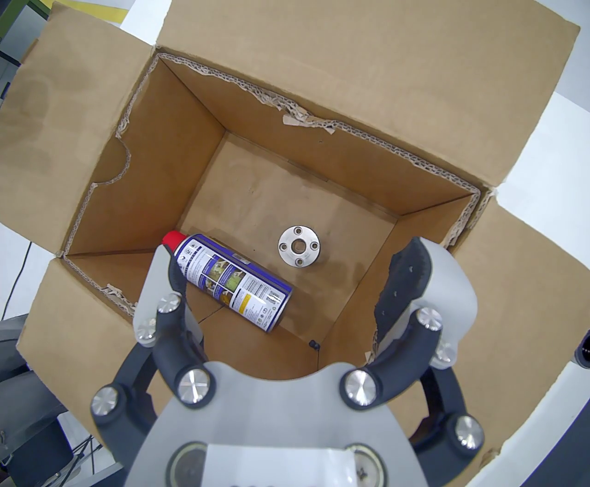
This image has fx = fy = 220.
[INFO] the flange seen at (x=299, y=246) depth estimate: 12 inches
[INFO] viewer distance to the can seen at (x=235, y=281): 11 inches
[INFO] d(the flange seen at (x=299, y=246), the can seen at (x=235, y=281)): 4 inches
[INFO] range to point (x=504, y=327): 5 inches
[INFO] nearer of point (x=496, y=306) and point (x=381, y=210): Point (x=496, y=306)
